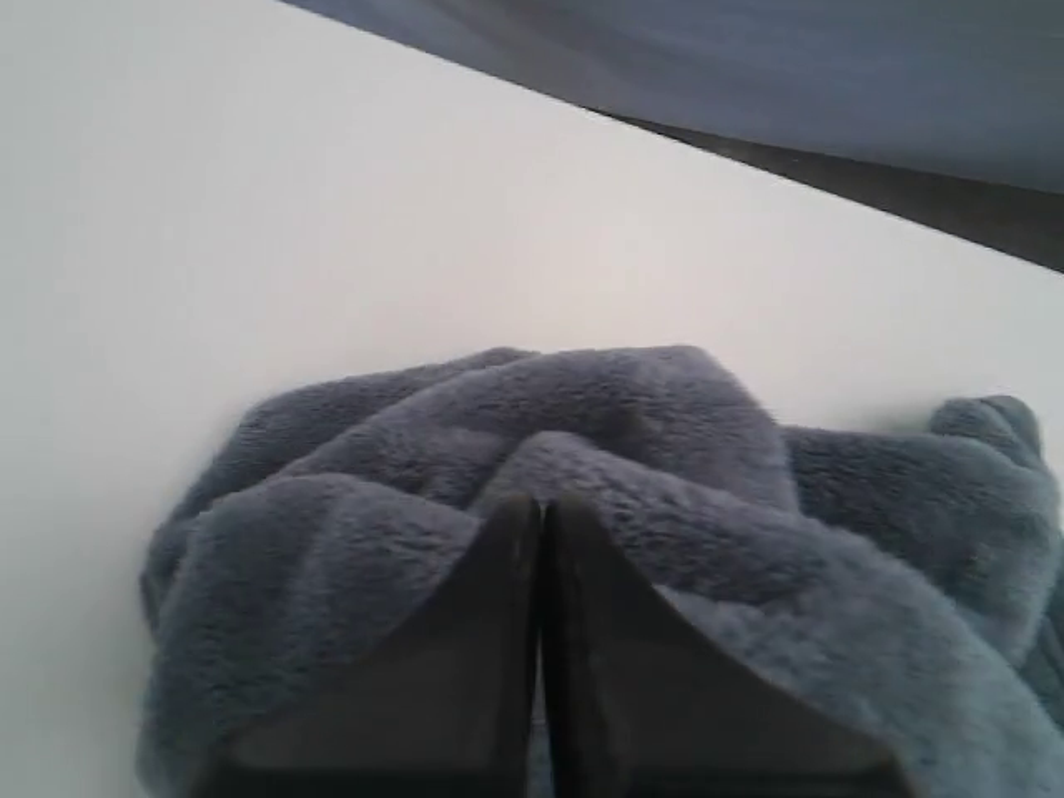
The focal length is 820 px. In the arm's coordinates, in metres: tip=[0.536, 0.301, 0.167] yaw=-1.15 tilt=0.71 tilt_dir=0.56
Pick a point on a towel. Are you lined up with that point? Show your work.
Towel: pixel (876, 572)
Spot straight below the gripper: (584, 634)
Offset right in the image ≈ 0.057 m
Offset up in the image ≈ 0.006 m
Image right, in the arm's axes = (cos(yaw), sin(yaw)) = (cos(-1.15), sin(-1.15)) = (0.408, -0.913)
Image up, in the arm's axes = (-sin(yaw), cos(yaw)) = (0.913, 0.408)
Move = offset right * image right + offset up * image up = 0.057 * (0.408, -0.913) + 0.006 * (0.913, 0.408) = (0.029, -0.050) m
Target = tip + move = (0.536, 0.301) + (0.029, -0.050) = (0.565, 0.251) m
Length of the move = sqrt(0.029^2 + (-0.050)^2) = 0.058 m
Lined up (within 0.02 m)? 0.058 >= 0.02, so no
